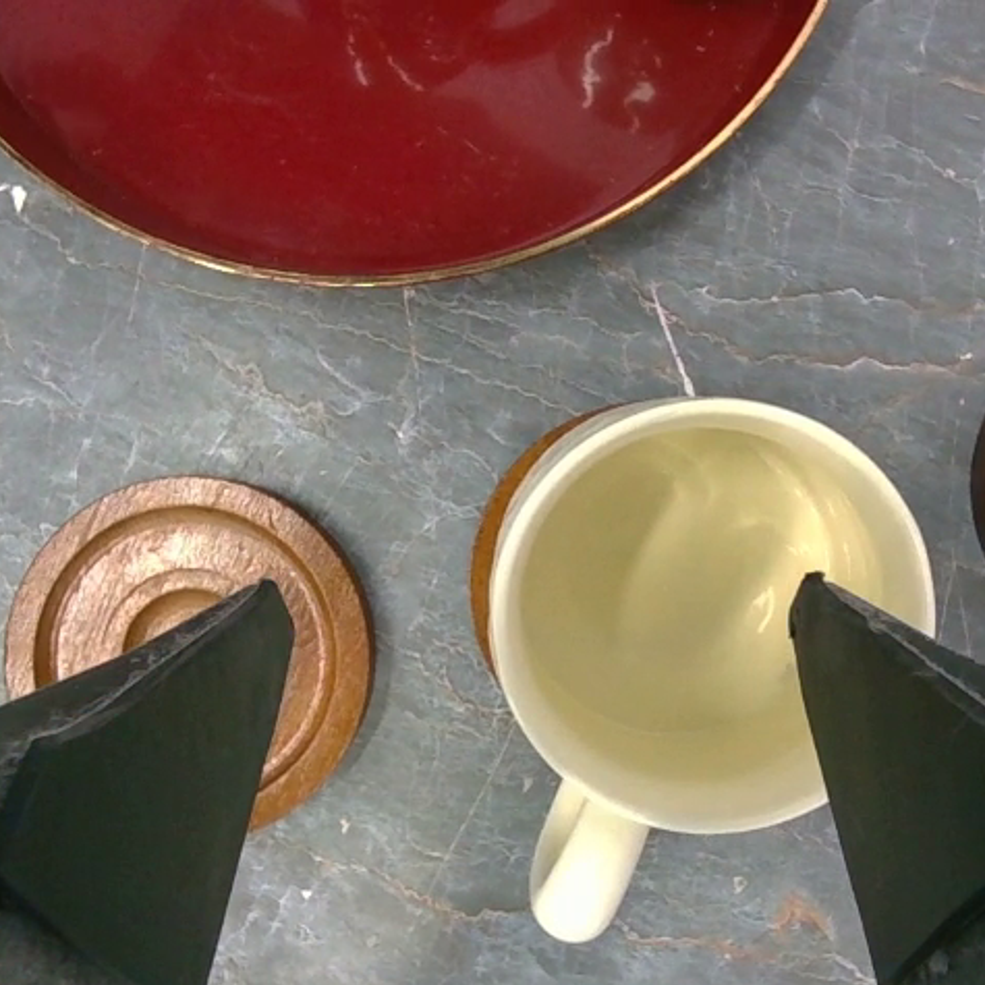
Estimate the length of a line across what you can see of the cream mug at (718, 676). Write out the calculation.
Actual size ≈ 8.9 cm
Endpoints: (667, 399), (747, 831)
Size in the image = sqrt((747 - 667)^2 + (831 - 399)^2) = 439 px
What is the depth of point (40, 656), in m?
0.267
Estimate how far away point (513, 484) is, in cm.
27.1
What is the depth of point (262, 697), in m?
0.135
